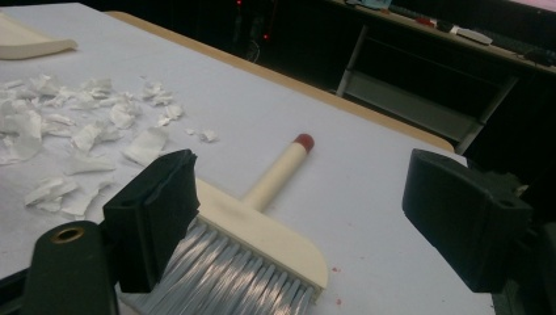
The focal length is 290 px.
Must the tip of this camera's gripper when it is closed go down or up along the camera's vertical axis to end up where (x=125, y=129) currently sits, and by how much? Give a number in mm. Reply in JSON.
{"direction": "up", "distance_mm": 37}

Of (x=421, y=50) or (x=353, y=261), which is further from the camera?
(x=421, y=50)

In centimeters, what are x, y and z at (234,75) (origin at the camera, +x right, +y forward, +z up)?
(-7.3, 48.1, 13.8)

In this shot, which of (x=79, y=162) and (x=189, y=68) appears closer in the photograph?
(x=79, y=162)

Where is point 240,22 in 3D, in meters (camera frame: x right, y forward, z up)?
(-0.230, 1.770, 0.836)

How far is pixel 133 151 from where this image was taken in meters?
0.279

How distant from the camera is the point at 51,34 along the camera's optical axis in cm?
44.7

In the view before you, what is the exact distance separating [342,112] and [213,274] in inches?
13.55

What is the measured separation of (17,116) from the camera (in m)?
0.273

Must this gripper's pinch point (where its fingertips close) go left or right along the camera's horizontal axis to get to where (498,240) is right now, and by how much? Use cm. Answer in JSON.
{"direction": "right", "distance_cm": 4.2}

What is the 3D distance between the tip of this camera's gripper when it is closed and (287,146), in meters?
0.238

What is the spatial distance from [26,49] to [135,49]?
0.476 feet

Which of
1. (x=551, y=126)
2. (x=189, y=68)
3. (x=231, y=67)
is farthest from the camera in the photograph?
(x=551, y=126)

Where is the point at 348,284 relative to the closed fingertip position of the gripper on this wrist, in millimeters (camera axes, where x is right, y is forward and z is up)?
(46, 107, -91)

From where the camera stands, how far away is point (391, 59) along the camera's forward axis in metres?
1.513

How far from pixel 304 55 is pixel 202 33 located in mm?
635

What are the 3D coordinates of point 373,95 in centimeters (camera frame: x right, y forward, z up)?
(55.3, 164.9, 36.0)

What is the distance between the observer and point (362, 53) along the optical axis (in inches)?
61.65

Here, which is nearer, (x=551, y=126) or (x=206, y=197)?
(x=206, y=197)

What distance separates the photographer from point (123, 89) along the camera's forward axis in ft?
1.204

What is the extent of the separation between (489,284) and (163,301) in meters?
0.172

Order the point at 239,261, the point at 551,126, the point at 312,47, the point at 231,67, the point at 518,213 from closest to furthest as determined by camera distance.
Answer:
the point at 518,213 < the point at 239,261 < the point at 231,67 < the point at 551,126 < the point at 312,47

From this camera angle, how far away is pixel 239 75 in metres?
0.486

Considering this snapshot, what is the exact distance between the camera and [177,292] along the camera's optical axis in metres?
0.181

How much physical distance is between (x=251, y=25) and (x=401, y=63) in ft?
3.199

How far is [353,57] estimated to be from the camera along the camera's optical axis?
62.28 inches

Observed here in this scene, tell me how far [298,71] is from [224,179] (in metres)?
1.723
